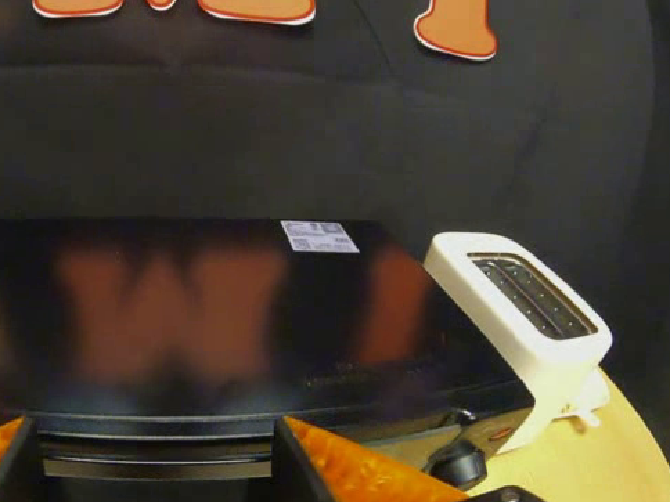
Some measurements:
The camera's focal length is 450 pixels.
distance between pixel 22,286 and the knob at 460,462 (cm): 24.8
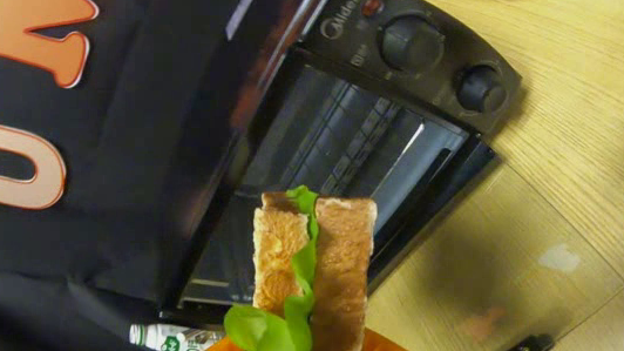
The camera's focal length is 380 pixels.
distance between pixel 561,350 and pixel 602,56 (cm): 23.4
